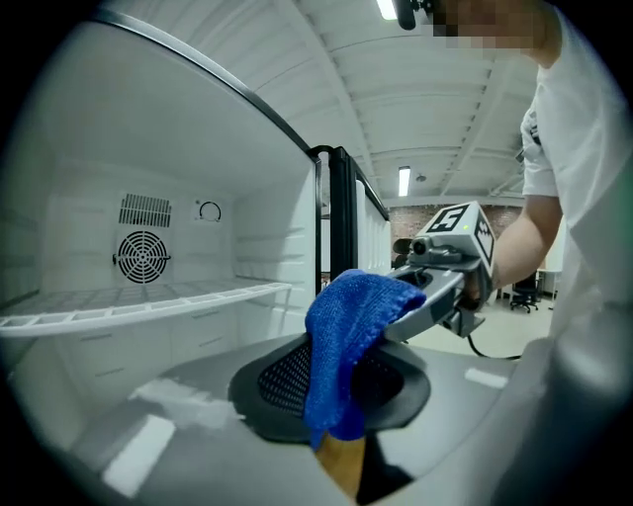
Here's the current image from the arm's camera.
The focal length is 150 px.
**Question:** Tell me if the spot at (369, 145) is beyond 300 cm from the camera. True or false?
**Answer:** false

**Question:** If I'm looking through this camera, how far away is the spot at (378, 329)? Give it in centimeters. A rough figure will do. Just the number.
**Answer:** 8

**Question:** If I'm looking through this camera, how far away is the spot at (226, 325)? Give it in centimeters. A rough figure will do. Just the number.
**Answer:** 28

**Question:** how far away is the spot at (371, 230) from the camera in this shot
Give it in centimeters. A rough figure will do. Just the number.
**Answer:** 33

